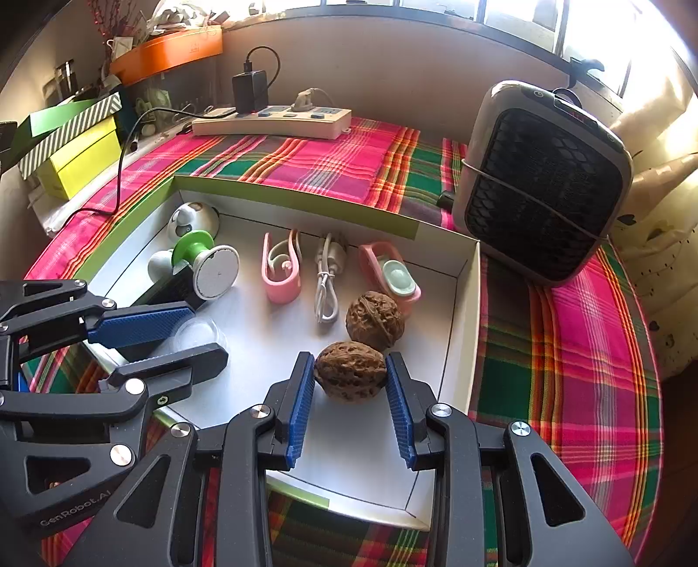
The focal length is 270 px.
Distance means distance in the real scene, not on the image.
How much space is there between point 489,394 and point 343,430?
0.081 m

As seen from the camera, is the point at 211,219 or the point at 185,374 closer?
the point at 185,374

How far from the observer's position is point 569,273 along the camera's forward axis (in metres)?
0.141

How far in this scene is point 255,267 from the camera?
6.48 inches

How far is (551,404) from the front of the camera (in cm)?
11.8

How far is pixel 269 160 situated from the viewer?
0.256 metres

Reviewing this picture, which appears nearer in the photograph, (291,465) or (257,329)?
(291,465)

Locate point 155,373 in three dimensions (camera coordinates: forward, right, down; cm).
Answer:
(8.0, -7.2, 3.1)

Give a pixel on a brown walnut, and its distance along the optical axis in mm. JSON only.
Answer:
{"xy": [350, 376], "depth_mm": 103}

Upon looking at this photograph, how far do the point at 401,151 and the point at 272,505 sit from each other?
0.350 meters

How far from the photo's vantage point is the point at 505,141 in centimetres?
12.1

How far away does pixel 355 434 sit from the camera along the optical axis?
4.36 inches

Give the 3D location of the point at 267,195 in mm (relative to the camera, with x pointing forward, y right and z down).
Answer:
(167, -54, -65)

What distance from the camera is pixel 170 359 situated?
0.283 ft

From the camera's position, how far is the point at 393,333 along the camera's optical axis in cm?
12.1

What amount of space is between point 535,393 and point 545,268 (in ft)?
0.285

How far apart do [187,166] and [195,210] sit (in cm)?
15.8

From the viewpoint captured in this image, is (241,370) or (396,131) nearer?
(241,370)
